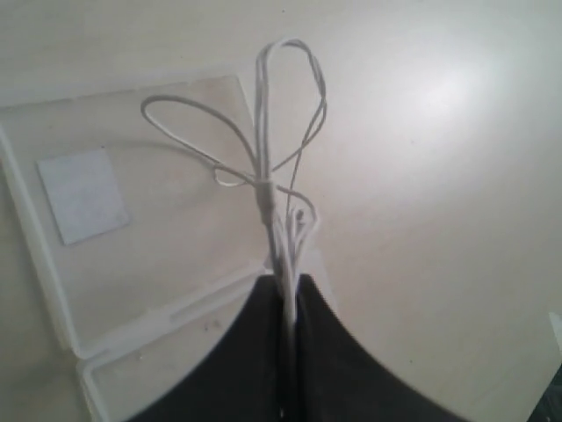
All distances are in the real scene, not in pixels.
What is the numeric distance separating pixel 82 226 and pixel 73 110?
0.044 meters

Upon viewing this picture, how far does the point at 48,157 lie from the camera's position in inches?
6.23

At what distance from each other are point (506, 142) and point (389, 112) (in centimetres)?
14.6

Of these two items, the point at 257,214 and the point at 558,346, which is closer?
the point at 257,214

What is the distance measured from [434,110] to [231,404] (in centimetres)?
28.8

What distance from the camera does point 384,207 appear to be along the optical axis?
26.2 cm

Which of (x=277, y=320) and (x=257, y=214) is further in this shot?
(x=257, y=214)

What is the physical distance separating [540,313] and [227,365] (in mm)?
366

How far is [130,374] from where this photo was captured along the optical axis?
0.163m

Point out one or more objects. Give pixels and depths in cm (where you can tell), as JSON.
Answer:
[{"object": "white earphone cable", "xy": [274, 188]}, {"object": "white square sticker", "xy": [82, 193], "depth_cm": 16.3}, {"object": "clear case", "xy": [38, 263]}]

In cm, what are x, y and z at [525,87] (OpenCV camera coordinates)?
(22.7, -9.6, 40.3)

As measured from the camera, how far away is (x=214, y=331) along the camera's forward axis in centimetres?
18.6

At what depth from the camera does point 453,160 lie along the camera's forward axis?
0.314m

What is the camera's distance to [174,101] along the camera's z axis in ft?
0.626

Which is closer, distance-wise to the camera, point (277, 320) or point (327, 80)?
point (277, 320)

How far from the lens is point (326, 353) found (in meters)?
0.078

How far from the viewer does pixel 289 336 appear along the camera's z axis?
103mm

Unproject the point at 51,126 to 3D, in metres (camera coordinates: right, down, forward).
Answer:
(-0.084, -0.024, 0.160)
